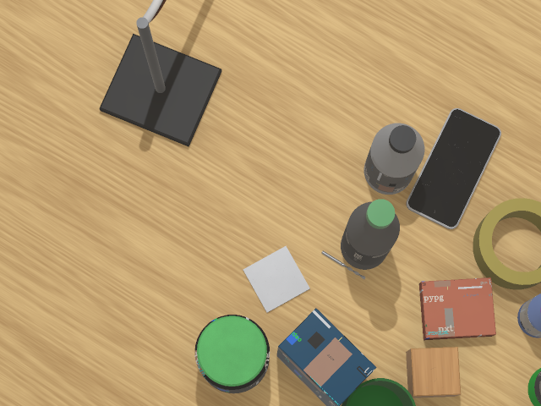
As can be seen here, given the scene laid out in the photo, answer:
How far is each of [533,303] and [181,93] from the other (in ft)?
1.668

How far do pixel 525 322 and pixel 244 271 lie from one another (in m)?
0.349

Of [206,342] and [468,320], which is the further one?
[468,320]

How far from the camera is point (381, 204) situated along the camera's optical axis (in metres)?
1.404

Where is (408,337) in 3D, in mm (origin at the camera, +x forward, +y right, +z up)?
(1608, 171, -166)

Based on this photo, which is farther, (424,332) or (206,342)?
(424,332)

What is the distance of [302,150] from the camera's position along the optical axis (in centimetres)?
165.1

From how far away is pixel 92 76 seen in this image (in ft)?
5.473

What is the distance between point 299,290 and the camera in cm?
161.4

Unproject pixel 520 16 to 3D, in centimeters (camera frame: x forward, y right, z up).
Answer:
(168.7, 32.4, 24.2)

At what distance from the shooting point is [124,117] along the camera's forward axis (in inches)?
64.68

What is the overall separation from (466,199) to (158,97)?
0.409m

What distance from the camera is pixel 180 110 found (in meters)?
1.645

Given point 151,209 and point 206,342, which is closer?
point 206,342

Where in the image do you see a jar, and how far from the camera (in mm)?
(232, 353), 1483 mm

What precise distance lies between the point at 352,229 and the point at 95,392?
0.384 m

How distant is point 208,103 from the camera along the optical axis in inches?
65.45

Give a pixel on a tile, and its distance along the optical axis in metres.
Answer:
(276, 279), 1.616 metres

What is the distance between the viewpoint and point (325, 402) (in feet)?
5.121
